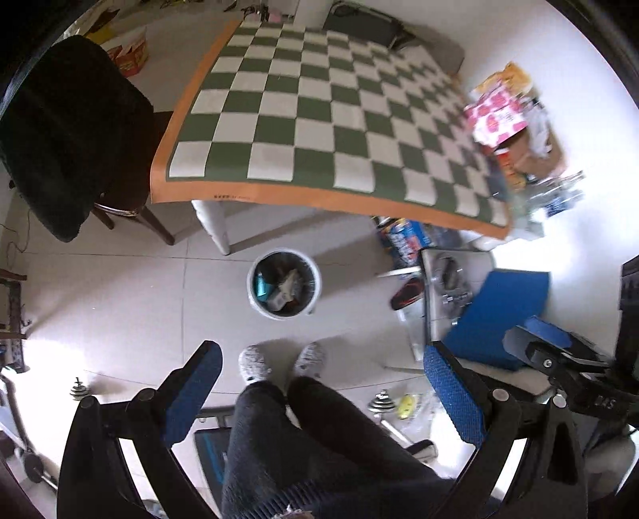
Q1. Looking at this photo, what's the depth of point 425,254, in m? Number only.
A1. 0.802

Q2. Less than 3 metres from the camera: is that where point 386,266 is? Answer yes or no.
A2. yes

